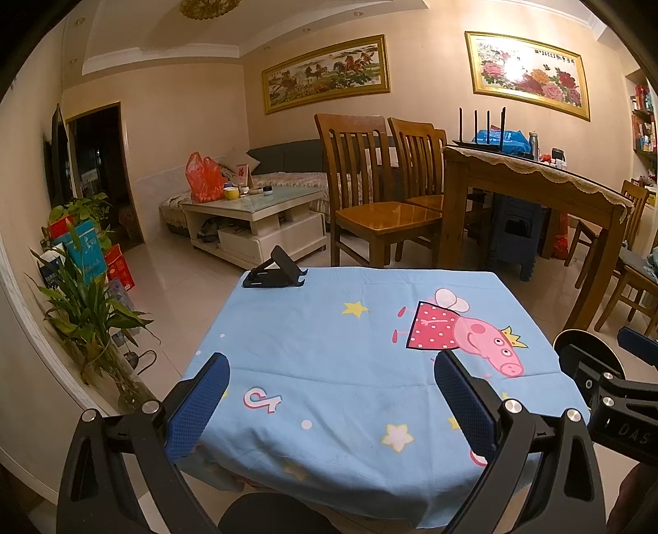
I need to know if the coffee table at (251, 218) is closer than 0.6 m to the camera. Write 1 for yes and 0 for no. 0
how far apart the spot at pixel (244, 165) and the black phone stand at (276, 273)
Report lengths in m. Between the spot at pixel (244, 165) and the black phone stand at (276, 273), the distance is 1.641 m.
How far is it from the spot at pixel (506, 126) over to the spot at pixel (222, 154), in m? The distance from the spot at pixel (506, 126) to the spot at pixel (222, 154) is 3.484 m.
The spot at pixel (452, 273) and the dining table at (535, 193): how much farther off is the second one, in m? The depth of the dining table at (535, 193) minus the depth of the spot at pixel (452, 273) comes out to 0.097 m.
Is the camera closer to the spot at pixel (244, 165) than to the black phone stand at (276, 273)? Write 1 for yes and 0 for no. 0
